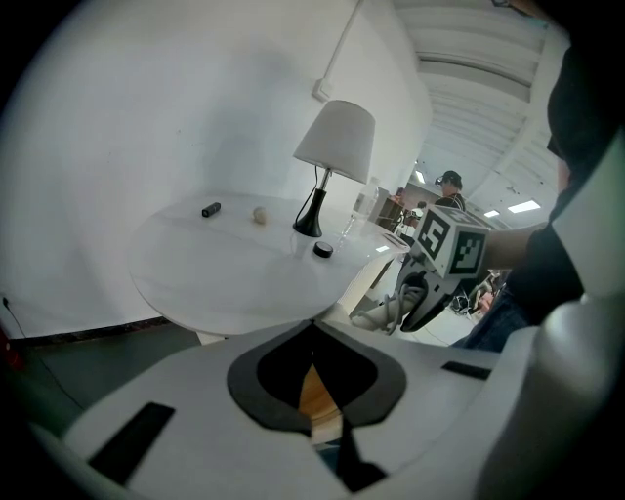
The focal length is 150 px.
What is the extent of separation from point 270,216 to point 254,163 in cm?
29.4

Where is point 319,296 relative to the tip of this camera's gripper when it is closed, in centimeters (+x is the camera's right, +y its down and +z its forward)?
(0.5, 2.7, 13.8)

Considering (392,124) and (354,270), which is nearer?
(354,270)

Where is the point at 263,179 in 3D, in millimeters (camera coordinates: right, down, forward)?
(-230, -332, 632)

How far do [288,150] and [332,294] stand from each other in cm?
68.5

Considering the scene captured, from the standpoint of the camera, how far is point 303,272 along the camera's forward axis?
290 millimetres

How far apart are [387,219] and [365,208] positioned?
1.531 metres

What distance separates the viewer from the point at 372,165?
113.9 cm

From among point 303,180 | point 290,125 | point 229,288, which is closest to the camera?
point 229,288

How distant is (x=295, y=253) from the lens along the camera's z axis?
1.124 feet

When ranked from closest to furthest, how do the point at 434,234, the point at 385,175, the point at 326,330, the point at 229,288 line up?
1. the point at 326,330
2. the point at 434,234
3. the point at 229,288
4. the point at 385,175

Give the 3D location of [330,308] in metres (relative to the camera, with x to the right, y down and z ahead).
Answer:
(0.031, 0.100, 0.241)

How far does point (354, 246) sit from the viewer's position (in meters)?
0.500

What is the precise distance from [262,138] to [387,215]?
1654 mm

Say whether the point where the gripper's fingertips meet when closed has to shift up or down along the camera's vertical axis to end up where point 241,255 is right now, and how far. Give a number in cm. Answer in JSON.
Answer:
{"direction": "up", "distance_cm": 4.3}

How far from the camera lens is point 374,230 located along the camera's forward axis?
832 millimetres

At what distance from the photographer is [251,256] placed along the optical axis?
0.918 ft

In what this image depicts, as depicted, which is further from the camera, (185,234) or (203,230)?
(203,230)

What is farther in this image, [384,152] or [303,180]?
[384,152]

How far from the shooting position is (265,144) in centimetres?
54.1

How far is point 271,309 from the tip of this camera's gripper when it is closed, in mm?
111

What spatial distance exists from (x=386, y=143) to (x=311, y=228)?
130.2cm

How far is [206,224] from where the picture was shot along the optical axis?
31.8cm

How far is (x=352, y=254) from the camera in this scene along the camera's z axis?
0.439 m

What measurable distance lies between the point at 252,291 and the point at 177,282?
114mm

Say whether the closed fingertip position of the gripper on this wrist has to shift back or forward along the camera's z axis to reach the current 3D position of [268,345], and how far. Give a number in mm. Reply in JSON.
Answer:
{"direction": "back", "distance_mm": 41}

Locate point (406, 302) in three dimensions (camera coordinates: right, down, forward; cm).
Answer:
(15.1, 8.4, 20.5)
